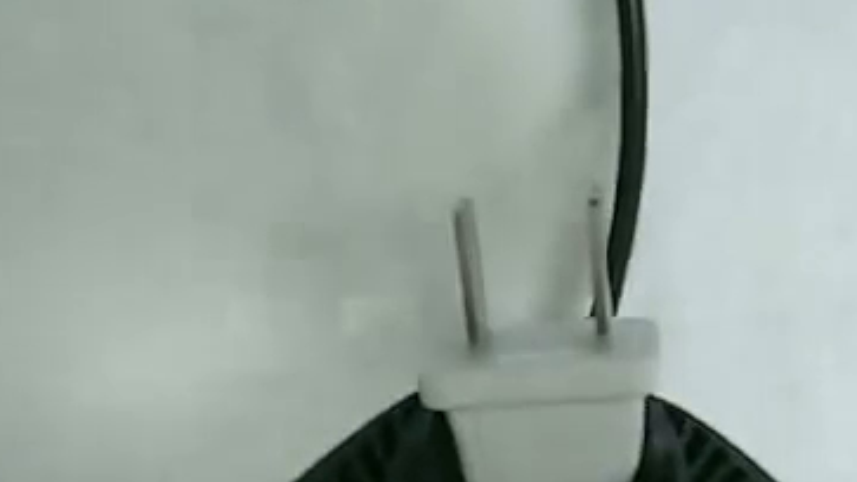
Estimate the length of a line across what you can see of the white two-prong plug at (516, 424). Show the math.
Physical size ≈ 2.1 cm
Edge pixels: (447, 413), (640, 446)
Apparent size = √((640 - 447)² + (446 - 413)²) = 196 px
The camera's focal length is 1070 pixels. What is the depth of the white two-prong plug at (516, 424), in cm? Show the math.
Depth = focal length · physical size / apparent size = 1070 · 2.1 / 196 = 11.5 cm
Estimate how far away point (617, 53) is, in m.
0.13
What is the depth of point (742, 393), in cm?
14.3
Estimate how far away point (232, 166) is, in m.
0.13
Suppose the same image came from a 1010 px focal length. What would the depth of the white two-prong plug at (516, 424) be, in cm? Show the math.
Depth = focal length · physical size / apparent size = 1010 · 2.1 / 196 = 10.8 cm
